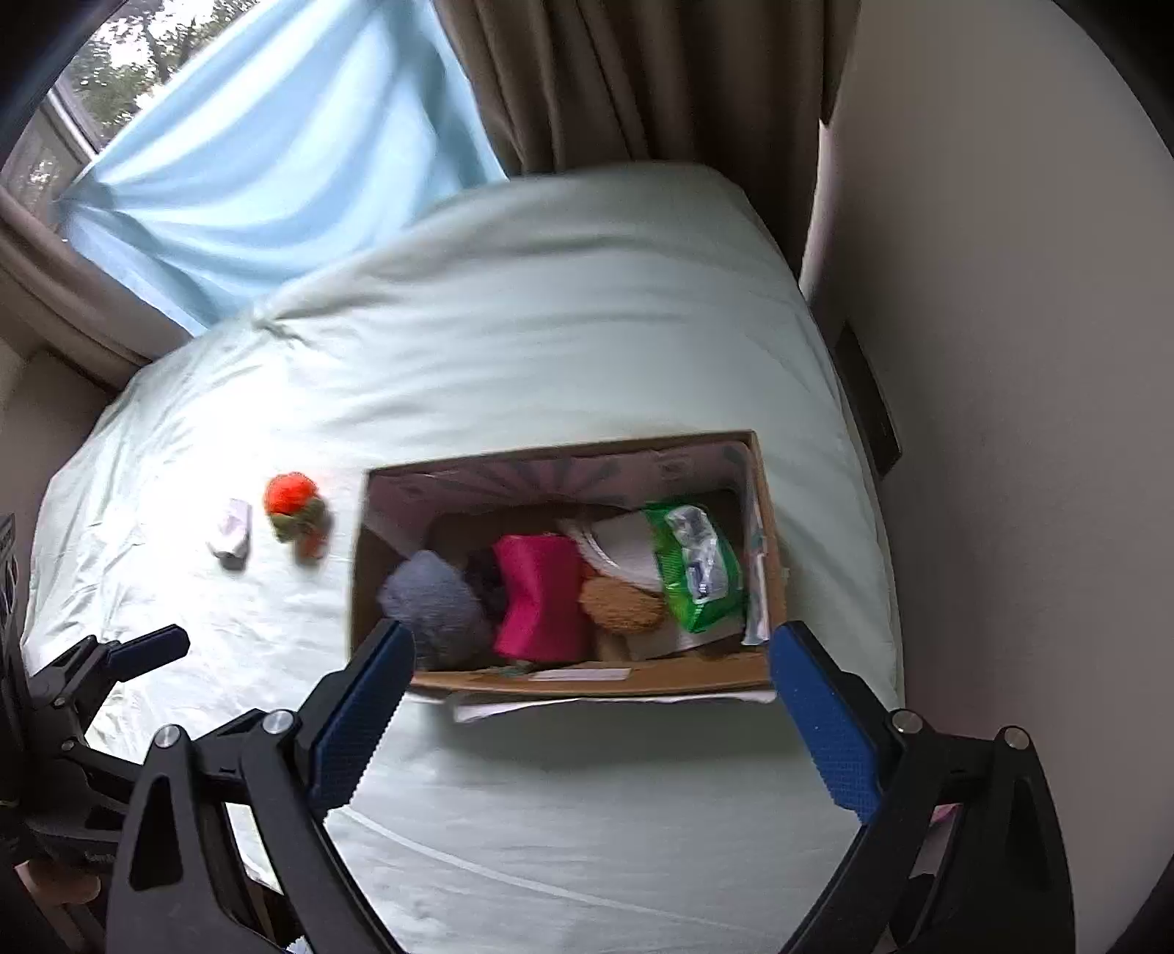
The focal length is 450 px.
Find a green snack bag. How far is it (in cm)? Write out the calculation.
Position in the image: (698, 568)
Edges: (683, 503), (713, 624)
Apparent size = √((713 − 683)² + (624 − 503)²) = 125 px
Real size ≈ 9.0 cm
Distance = focal length × real size / apparent size = 450 × 9.0 / 125 = 32.4 cm
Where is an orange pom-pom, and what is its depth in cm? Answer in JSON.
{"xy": [287, 492], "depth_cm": 42.4}
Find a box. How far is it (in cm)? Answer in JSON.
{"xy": [450, 508], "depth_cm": 40.0}
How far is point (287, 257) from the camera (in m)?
0.82
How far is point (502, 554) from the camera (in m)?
0.34
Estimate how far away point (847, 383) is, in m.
0.66
